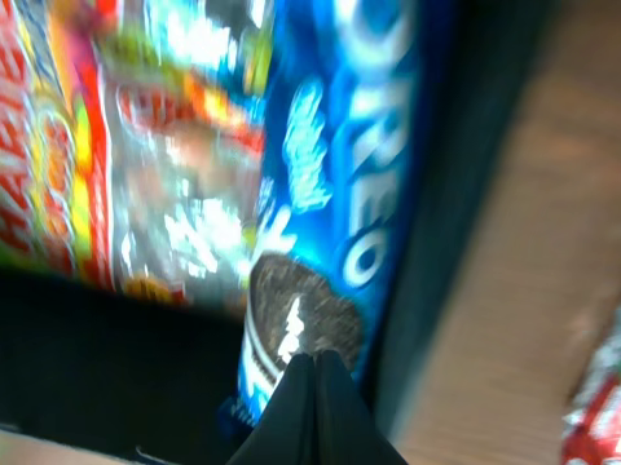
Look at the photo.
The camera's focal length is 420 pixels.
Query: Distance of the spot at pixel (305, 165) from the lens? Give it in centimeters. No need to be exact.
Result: 11cm.
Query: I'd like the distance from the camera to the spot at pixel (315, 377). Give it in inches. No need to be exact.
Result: 3in.
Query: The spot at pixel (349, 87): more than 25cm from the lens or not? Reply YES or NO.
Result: NO.
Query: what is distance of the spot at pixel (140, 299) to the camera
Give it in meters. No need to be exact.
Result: 0.19m.
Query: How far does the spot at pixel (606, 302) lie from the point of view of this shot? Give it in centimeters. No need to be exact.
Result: 17cm.
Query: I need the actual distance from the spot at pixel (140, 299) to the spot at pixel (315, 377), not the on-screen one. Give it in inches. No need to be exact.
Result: 5in.
